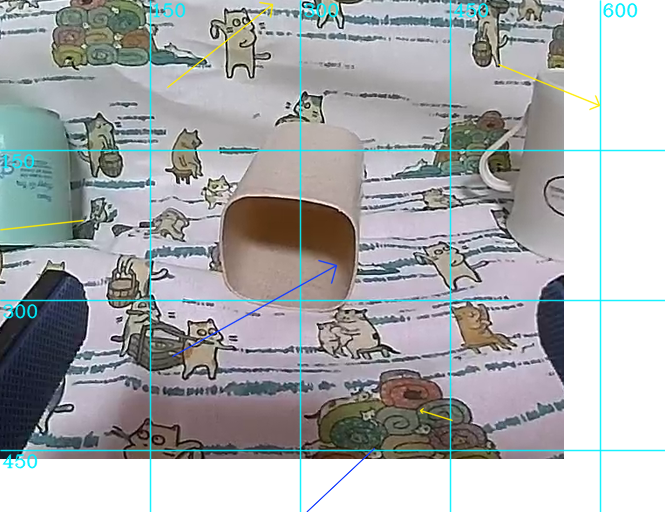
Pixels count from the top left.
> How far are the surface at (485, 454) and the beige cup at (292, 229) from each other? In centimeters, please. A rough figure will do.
17 cm
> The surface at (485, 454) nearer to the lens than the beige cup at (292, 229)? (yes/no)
yes
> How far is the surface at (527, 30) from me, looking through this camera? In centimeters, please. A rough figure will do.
39 cm
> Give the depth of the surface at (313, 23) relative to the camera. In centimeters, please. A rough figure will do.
36 cm
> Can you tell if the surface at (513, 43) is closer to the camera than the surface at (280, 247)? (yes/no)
no
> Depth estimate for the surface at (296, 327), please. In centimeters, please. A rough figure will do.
27 cm
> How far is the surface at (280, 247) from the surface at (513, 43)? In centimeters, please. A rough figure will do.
26 cm
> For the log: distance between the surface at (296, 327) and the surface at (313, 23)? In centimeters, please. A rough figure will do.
21 cm
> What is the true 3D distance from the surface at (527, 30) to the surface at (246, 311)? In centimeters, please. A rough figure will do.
32 cm
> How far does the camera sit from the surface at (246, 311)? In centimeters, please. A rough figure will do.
28 cm
